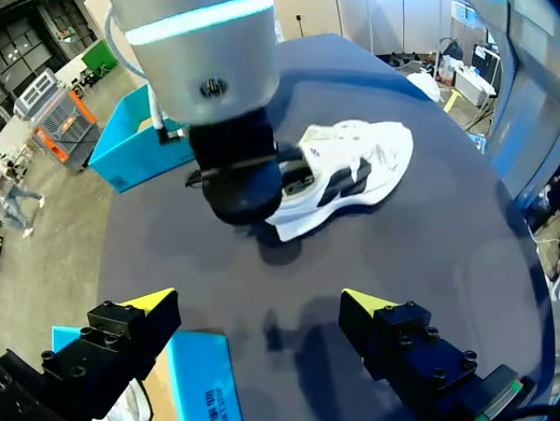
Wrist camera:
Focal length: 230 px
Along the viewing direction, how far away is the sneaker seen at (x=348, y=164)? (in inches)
Roughly 11.5 inches.
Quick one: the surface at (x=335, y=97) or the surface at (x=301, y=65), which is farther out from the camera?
That's the surface at (x=301, y=65).
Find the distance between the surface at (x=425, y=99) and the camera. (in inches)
I'd estimate 19.3 inches.
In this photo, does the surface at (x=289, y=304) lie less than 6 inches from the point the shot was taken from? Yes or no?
No
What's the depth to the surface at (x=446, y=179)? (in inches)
Depth: 14.4 inches.
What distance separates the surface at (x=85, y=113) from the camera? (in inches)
Approximately 78.1 inches.
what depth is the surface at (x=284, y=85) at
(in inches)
24.7 inches, roughly.
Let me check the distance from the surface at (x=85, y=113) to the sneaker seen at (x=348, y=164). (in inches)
roughly 133.1 inches
